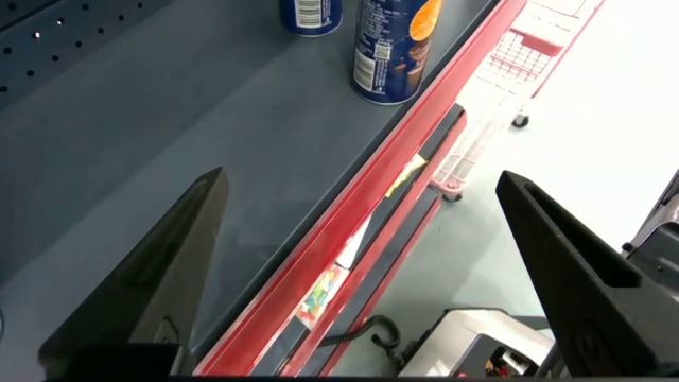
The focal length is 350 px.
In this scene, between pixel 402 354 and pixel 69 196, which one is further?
pixel 402 354

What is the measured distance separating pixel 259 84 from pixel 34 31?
194mm

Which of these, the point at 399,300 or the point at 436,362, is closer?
the point at 436,362

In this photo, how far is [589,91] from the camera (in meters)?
1.627

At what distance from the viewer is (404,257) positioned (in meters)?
1.098

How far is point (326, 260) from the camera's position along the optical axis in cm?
27.1

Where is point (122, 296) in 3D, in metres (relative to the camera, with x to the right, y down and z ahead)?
(-0.046, 0.021, 0.074)

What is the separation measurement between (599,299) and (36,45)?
1.401 ft

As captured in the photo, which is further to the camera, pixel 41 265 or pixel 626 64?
pixel 626 64

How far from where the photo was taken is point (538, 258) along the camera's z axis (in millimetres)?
103

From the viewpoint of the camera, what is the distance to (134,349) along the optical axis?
0.211 ft

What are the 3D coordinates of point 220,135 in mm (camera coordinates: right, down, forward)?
(-102, -53, 298)

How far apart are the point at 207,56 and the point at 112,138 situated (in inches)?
4.73

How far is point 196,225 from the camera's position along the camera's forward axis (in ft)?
0.315

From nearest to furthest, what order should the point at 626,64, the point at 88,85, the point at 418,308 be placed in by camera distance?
the point at 88,85 < the point at 418,308 < the point at 626,64

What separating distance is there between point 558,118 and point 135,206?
1739 mm

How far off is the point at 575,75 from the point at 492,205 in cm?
90.2

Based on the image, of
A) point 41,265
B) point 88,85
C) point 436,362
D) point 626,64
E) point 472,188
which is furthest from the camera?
point 626,64

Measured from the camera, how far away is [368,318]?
3.547ft

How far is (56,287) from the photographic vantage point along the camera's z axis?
0.235 m

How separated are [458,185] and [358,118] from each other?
3.250ft

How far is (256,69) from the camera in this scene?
1.106ft

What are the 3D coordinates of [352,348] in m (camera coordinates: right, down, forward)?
(0.040, 0.440, 1.011)
